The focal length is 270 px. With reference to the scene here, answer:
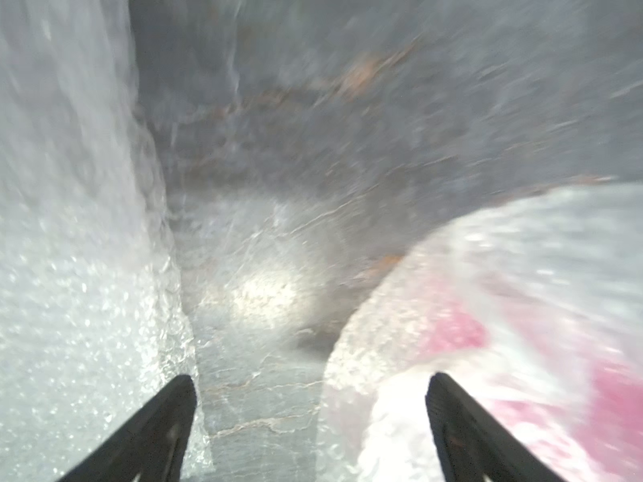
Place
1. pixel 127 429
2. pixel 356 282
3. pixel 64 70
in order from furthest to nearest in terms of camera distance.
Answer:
pixel 356 282, pixel 64 70, pixel 127 429

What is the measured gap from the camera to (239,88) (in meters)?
0.12

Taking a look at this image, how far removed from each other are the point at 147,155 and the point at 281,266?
8.6 cm

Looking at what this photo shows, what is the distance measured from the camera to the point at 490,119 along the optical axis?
0.519 feet

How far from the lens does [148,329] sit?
0.479 ft

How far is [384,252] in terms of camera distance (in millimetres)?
169

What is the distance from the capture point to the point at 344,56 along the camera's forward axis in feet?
0.43

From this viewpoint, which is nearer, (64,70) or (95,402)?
(64,70)

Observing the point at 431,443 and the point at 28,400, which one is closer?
the point at 28,400

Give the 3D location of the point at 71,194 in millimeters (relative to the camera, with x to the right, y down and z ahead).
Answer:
(-117, -21, 119)

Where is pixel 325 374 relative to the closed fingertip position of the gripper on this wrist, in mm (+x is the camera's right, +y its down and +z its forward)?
(9, 37, 92)

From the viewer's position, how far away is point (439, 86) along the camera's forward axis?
146 mm

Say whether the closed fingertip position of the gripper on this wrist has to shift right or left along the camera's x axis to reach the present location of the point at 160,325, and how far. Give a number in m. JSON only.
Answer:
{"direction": "left", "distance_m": 0.086}

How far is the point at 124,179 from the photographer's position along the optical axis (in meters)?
0.12

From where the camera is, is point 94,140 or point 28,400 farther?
point 28,400

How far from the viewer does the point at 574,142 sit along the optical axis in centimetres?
17.5

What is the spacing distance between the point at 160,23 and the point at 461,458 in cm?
18.6

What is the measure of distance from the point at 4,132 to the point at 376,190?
0.17m

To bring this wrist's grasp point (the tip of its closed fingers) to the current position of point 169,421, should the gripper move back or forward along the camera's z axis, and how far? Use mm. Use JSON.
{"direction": "back", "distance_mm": 18}

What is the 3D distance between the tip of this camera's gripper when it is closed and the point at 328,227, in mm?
84

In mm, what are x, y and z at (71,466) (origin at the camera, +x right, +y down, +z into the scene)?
(-153, 129, 156)

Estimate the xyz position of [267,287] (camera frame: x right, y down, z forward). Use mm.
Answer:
(-32, 26, 159)

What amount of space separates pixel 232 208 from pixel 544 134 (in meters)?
0.19

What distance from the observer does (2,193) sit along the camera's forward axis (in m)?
0.11

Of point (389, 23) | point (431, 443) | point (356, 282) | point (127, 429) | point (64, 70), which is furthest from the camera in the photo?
point (431, 443)

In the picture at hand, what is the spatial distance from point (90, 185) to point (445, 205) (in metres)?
0.19

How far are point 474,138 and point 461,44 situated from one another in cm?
4.6
